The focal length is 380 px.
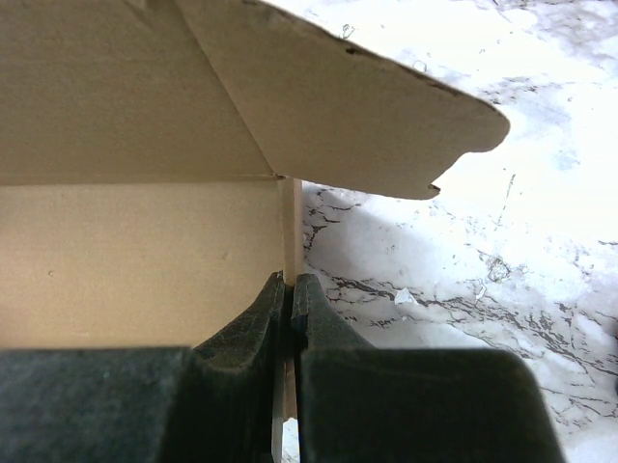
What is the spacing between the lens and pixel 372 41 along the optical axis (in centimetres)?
18.5

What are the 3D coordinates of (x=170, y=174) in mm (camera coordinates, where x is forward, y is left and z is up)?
(158, 59, 25)

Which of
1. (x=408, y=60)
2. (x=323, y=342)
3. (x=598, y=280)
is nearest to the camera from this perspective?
(x=323, y=342)

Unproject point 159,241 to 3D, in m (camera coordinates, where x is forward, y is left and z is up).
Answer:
(0.179, 0.071, -0.004)

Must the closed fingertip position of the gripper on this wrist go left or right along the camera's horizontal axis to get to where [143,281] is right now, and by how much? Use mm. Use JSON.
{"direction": "left", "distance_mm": 74}

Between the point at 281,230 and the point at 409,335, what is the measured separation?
0.078m

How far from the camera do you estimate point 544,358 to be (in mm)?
163

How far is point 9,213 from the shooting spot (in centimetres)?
18.5

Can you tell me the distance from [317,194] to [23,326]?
16.6cm

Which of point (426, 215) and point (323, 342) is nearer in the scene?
point (323, 342)

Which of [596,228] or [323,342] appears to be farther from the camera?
[596,228]

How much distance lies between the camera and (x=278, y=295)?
116 millimetres

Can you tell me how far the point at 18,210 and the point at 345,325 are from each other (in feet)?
0.590

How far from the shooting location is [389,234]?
181 millimetres

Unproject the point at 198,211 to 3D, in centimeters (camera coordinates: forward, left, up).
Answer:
(17.4, 5.2, 1.0)

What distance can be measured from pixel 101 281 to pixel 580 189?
22.2 centimetres

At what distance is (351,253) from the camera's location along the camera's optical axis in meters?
0.186

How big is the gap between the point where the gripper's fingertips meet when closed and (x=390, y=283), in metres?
0.055

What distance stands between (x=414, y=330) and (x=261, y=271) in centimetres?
7.7

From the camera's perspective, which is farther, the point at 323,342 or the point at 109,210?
the point at 109,210

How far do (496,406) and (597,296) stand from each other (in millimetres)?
166

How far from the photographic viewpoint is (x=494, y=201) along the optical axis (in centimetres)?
16.9

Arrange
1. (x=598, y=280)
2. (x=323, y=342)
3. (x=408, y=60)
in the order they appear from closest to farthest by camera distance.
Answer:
(x=323, y=342)
(x=598, y=280)
(x=408, y=60)

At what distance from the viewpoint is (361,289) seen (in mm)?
185

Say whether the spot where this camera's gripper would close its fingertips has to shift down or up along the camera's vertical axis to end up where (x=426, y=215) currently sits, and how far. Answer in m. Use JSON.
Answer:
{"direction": "up", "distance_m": 0.026}

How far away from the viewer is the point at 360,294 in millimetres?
185

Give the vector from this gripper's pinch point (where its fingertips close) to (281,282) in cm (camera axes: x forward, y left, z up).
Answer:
(-1.8, 0.3, 0.1)
